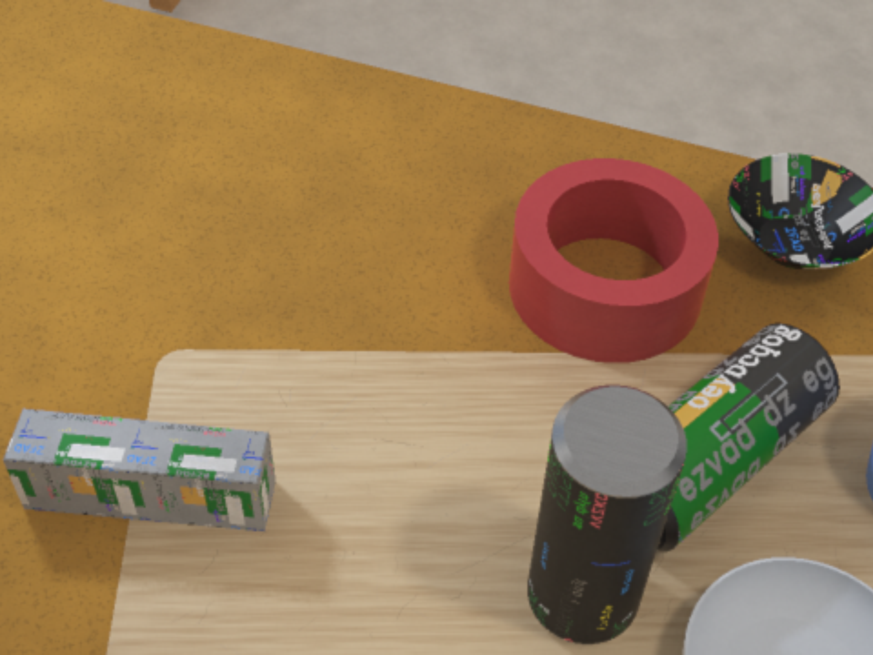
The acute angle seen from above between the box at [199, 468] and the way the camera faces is 86 deg.
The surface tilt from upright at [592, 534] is 0 deg.
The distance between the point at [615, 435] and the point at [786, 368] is 0.165 m.
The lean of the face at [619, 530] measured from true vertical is 0 deg.
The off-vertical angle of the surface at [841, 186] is 39 deg.
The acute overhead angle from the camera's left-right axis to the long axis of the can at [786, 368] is 42 deg.
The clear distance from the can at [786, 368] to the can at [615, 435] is 0.010 m.
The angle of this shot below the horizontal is 50 deg.
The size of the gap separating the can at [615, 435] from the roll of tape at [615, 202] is 0.115 m.
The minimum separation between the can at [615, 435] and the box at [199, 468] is 0.128 m.
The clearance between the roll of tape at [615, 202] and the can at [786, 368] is 0.036 m.
